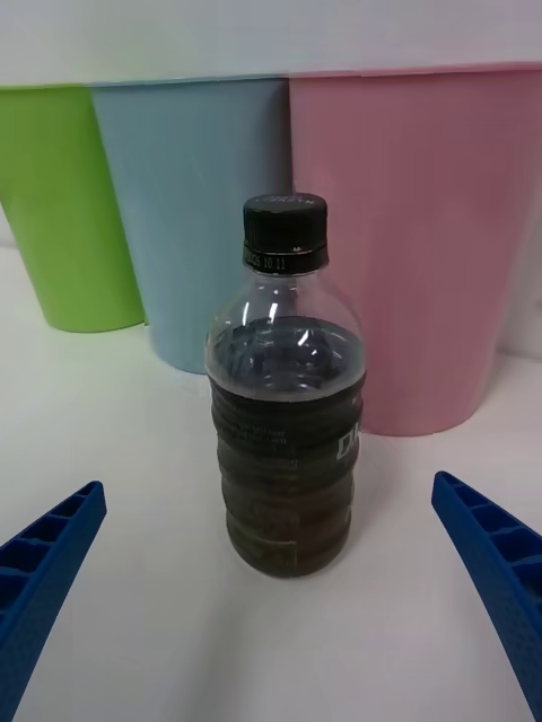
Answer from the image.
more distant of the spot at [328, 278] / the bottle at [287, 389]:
The spot at [328, 278].
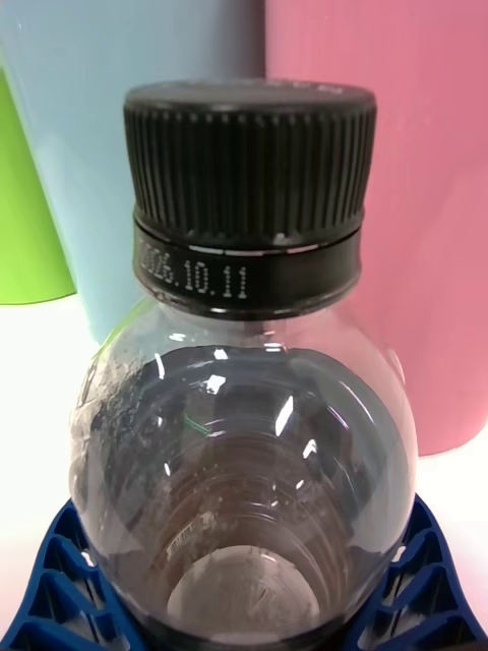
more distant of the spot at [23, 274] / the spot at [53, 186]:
The spot at [23, 274].
